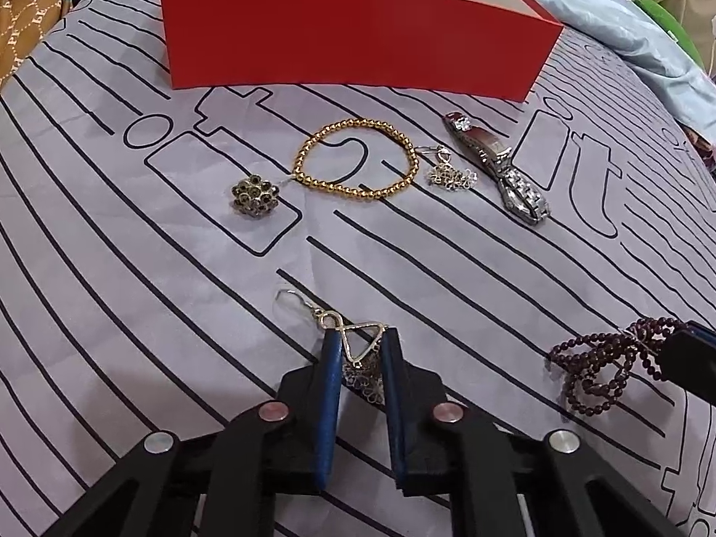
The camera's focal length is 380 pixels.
Operator: Which side of centre, right or left, is the only one the silver watch is present in?
Options: right | left
Robot: right
Operator: Panning which way, right or left, would be sensible if you want the silver watch centred in the shot?
Options: right | left
Robot: right
Operator: Scanning the image right to left, which of the small silver earring located at (450, 173) or the dark flower brooch would the arm reach last?
Options: the small silver earring | the dark flower brooch
Robot: the dark flower brooch
Operator: Leave the rightmost of the two items and take the other. Which one gets taken, the small silver earring located at (450, 173) or the dark flower brooch?
Options: the small silver earring | the dark flower brooch
Robot: the dark flower brooch
